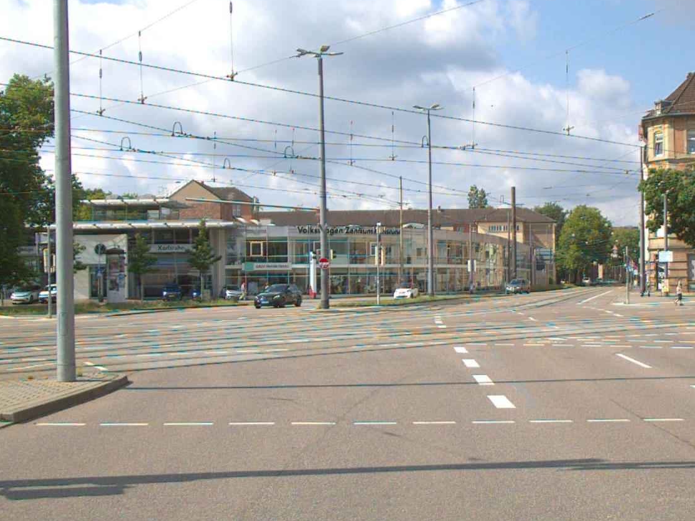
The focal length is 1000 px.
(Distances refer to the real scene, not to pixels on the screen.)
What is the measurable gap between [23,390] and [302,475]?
695 cm

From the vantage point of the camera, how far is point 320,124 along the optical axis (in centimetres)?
5630

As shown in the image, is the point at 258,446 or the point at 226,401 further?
the point at 226,401

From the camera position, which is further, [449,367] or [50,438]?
[449,367]

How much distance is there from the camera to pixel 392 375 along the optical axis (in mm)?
17341

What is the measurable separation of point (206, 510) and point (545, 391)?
8877mm

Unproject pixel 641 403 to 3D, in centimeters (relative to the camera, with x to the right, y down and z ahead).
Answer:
(400, 185, 1337)

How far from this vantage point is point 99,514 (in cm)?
691

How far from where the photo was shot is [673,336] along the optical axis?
2696cm

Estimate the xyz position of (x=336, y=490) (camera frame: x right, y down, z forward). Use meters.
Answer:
(-0.09, 1.67, 7.64)

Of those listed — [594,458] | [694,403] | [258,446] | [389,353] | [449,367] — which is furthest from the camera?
[389,353]

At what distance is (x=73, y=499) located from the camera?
743cm

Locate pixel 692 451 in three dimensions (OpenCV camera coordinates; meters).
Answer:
(3.28, 1.74, 9.33)

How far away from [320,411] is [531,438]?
322cm

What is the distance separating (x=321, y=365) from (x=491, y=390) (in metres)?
4.84

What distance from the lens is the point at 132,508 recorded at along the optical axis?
716 centimetres

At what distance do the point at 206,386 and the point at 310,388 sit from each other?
62.6 inches

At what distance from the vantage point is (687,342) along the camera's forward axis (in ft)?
81.6

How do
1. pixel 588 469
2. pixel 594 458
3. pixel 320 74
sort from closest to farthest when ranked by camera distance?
1. pixel 588 469
2. pixel 594 458
3. pixel 320 74

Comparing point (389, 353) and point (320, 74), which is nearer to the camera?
point (389, 353)

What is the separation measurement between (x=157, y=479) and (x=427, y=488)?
2185mm

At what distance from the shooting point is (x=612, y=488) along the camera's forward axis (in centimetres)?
763

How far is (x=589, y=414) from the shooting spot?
40.0 feet
